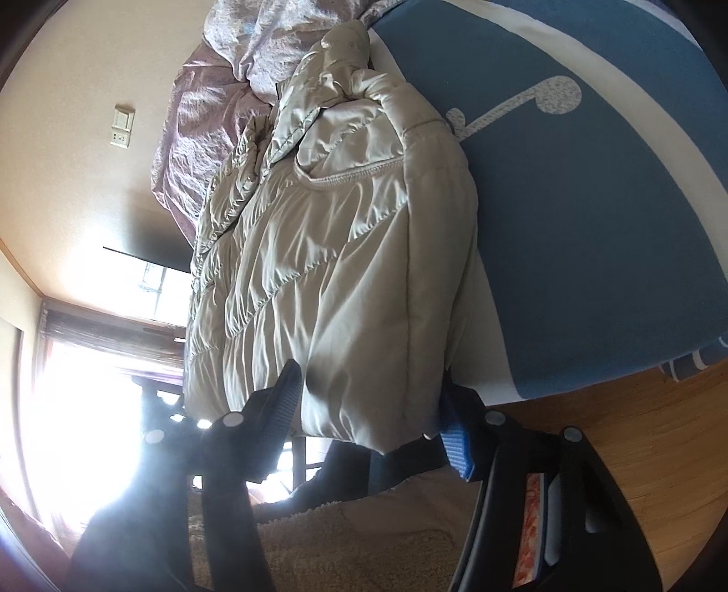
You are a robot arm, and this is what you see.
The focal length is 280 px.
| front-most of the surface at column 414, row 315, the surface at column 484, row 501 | The surface at column 484, row 501. |
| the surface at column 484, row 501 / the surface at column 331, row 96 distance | 27.5 centimetres. |
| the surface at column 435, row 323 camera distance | 9.5 centimetres. |
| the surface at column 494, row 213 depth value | 11.7 centimetres. |
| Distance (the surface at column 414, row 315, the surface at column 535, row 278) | 5.4 centimetres. |
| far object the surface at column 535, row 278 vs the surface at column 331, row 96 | The surface at column 331, row 96. |
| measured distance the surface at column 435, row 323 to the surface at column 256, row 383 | 13.3 centimetres. |
